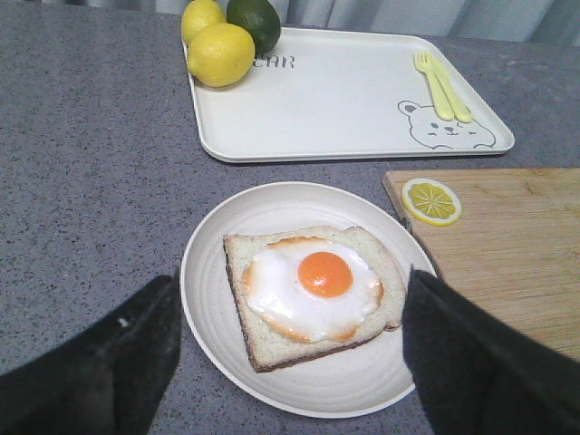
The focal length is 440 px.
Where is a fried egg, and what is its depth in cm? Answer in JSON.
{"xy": [309, 285], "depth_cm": 32.8}
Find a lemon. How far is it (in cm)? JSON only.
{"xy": [428, 198], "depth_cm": 43.2}
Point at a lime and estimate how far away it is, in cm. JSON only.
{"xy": [256, 15], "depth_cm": 53.6}
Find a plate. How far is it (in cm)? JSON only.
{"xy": [353, 382], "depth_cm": 31.0}
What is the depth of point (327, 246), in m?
0.36
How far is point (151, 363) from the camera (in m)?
0.09
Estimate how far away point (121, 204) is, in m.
0.38
